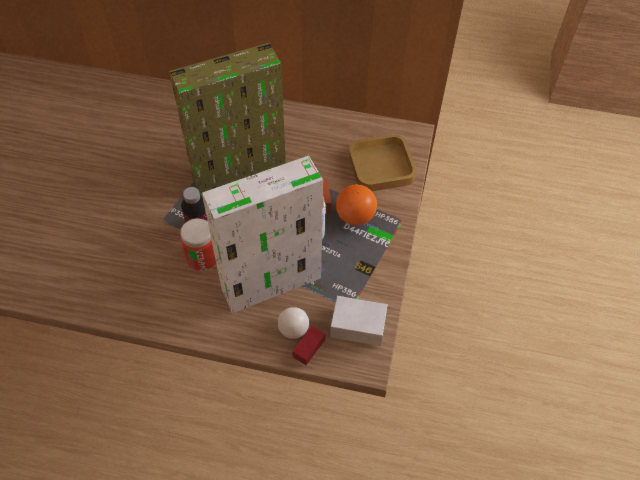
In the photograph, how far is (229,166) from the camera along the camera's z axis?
1.452m

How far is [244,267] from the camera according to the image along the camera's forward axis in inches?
48.31

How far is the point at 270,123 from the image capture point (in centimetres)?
140.3

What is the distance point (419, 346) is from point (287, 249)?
1084 mm

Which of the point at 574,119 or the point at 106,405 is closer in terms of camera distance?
the point at 106,405

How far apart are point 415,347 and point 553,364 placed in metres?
0.422

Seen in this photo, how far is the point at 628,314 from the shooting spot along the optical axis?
2284 mm

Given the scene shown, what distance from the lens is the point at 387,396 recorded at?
6.962ft

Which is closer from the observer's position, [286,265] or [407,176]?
[286,265]

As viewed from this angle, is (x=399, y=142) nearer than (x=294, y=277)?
No

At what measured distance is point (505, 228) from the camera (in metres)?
2.466

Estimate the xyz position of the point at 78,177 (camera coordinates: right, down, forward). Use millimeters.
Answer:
(-511, -132, 1512)

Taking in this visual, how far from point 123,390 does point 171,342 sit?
0.919 m

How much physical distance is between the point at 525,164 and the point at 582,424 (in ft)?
3.221

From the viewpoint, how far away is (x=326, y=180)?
1469mm

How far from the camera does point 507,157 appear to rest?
2.646m

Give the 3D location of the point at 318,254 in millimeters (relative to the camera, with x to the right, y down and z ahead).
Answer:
(-3, 26, 1303)
